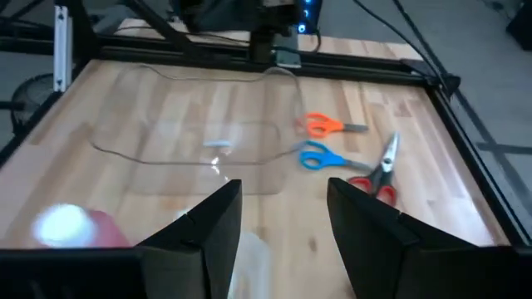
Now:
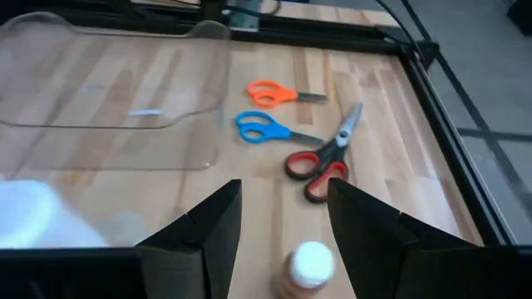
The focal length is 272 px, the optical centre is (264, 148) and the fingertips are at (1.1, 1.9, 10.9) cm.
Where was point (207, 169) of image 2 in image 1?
[277, 193]
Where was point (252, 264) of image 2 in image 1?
[328, 275]
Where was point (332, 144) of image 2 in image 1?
[379, 169]
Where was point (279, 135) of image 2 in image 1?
[334, 162]
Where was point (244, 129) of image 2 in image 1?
[304, 158]
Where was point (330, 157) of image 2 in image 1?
[379, 181]
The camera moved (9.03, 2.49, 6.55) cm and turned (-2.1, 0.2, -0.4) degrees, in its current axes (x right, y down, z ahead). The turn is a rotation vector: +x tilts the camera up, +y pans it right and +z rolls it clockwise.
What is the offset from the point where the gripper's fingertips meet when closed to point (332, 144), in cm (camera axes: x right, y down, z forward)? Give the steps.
Match in image 1: (379, 169)
Lens distortion: small
Corrected for the turn = (379, 169) rotated by (2.1, -0.2, 0.4) degrees = (378, 160)
Shift in x = 378 - 332 = 46 px
Pixels from centre = 378 - 264 = 114 px
Depth = (focal length × move right - pixels from centre × move ahead) / shift = (272 × 9.03 - 114 × 6.55) / 46 = (2456.16 - 746.7) / 46 = 1709.46 / 46 = 37.2 cm
Right of the camera ≈ 9.2 cm
Down from the camera ≈ -0.7 cm
Offset = (right, down, depth) - fingertips = (9.2, -0.7, 37.2) - (1.1, 1.9, 10.9) = (8.1, -2.6, 26.3) cm
If I closed now, would that point be between the fingertips? no
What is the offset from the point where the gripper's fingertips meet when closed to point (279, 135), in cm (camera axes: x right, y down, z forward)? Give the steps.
Match in image 1: (334, 162)
Lens distortion: small
Corrected for the turn = (334, 162) rotated by (2.1, -0.2, 0.4) degrees = (333, 152)
Shift in x = 333 - 279 = 54 px
Pixels from centre = 333 - 264 = 69 px
Depth = (focal length × move right - pixels from centre × move ahead) / shift = (272 × 9.03 - 69 × 6.55) / 54 = (2456.16 - 451.95) / 54 = 2004.21 / 54 = 37.1 cm
Right of the camera = (x - centre x) × depth / focal length = (279 - 264) × 37.1 / 272 = 2.0 cm
Down from the camera = (y - centre y) × depth / focal length = (135 - 148) × 37.1 / 272 = -1.8 cm
Offset = (right, down, depth) - fingertips = (2.0, -1.8, 37.1) - (1.1, 1.9, 10.9) = (0.9, -3.7, 26.2) cm
If I closed now, would that point be between the fingertips? no
